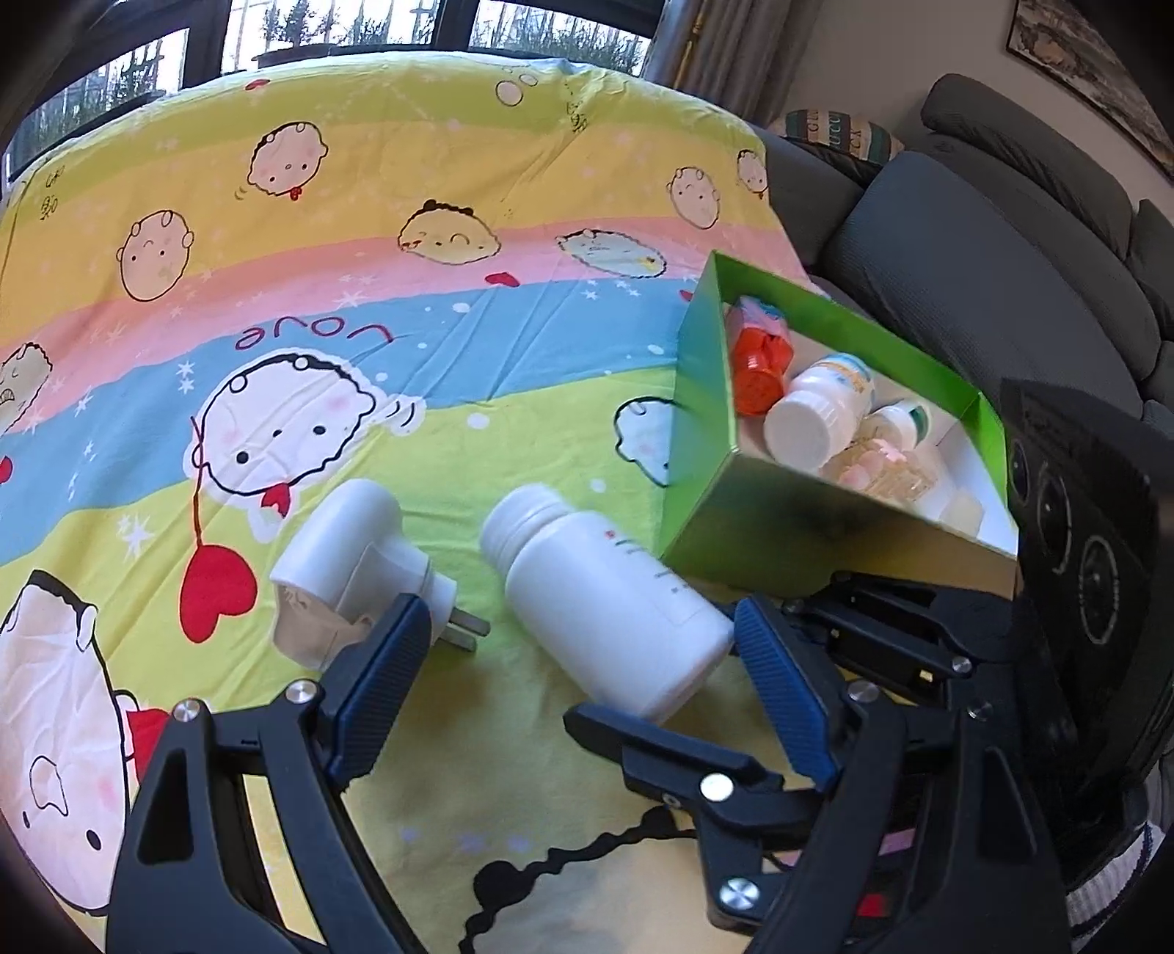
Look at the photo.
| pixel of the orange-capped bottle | (764,360) |
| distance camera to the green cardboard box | 137 mm |
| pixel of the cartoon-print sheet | (367,294) |
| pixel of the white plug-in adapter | (360,566) |
